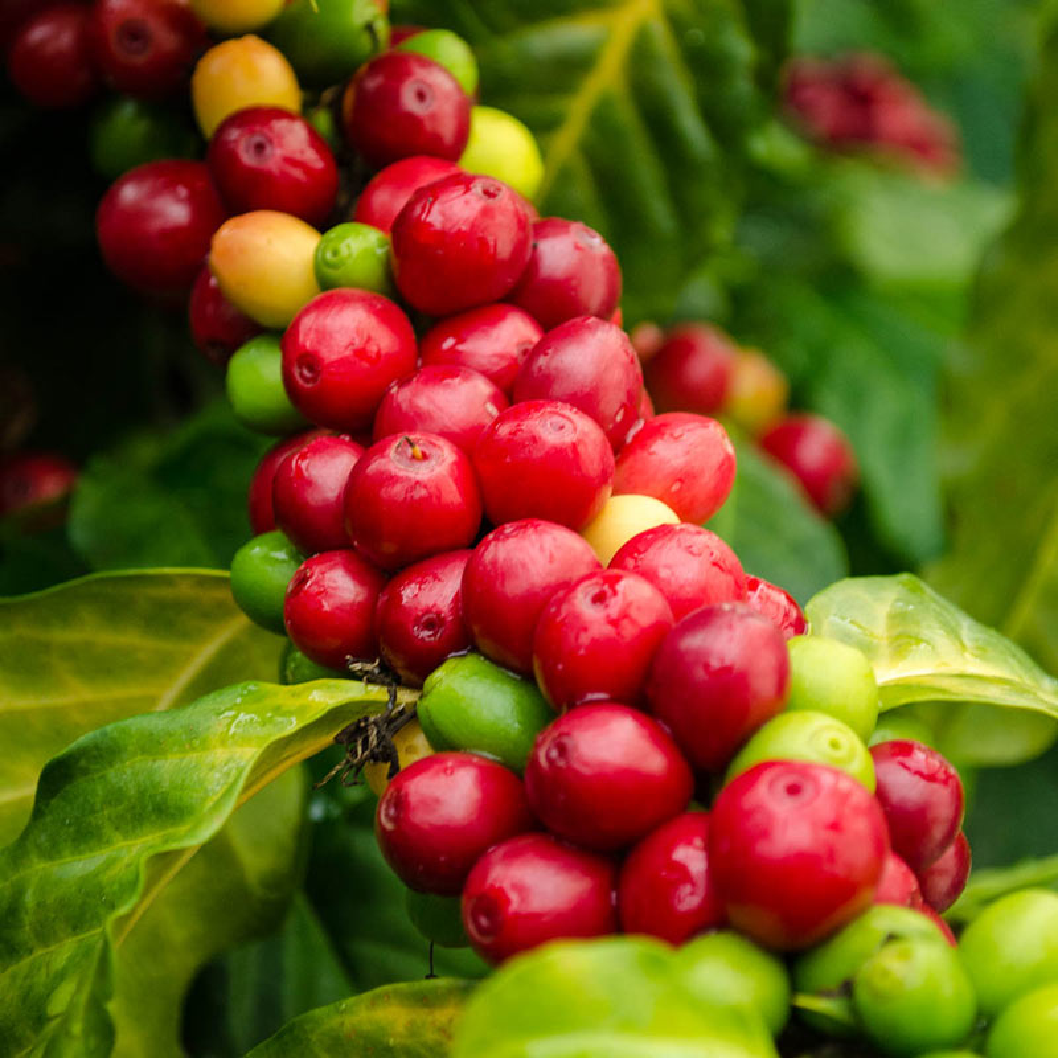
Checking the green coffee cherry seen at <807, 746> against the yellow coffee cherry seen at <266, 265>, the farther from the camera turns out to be the yellow coffee cherry.
